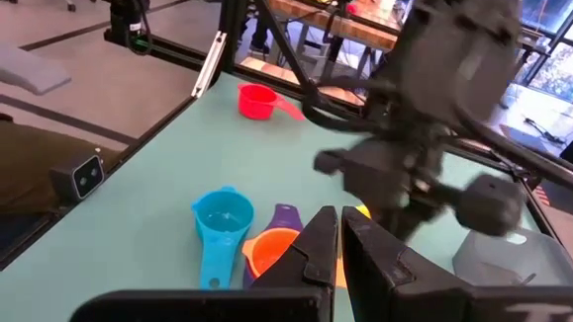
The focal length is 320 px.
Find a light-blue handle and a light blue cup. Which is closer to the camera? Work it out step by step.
Light-blue handle: at (219, 248), depth ≈ 35.6 cm
Light blue cup: at (223, 209), depth ≈ 42.4 cm
Comparison: 35.6 < 42.4
Closer to the camera: light-blue handle
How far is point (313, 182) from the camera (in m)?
0.547
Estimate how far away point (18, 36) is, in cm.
227.9
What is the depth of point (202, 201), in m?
0.398
